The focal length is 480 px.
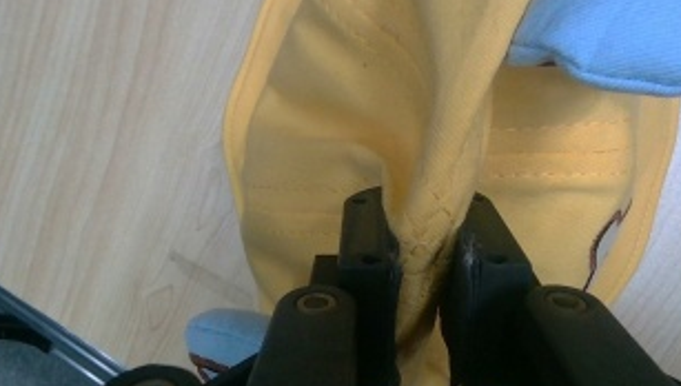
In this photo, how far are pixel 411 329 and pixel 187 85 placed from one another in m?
0.21

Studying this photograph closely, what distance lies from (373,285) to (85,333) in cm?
28.5

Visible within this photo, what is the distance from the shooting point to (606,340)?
6.3 cm

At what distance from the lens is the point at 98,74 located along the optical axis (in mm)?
277

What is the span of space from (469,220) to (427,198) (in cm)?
1.3

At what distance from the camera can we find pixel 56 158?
292 mm

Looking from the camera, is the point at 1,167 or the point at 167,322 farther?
the point at 1,167

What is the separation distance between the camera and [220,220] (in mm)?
267

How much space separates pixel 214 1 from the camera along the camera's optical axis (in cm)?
25.3

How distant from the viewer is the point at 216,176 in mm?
264

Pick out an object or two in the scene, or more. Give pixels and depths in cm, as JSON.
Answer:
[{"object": "light blue ear", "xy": [642, 14], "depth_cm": 7.6}, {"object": "hat", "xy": [364, 136], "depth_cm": 12.7}]

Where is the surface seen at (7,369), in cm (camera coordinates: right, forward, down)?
(-80.3, 117.9, 42.8)

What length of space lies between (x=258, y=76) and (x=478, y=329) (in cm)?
18.3

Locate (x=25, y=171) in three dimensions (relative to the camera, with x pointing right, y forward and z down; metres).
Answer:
(-0.190, 0.300, -0.012)

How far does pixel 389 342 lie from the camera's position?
3.26 inches

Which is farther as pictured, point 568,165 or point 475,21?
point 568,165

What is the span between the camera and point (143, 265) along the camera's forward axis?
0.932ft

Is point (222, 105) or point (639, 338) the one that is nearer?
point (639, 338)
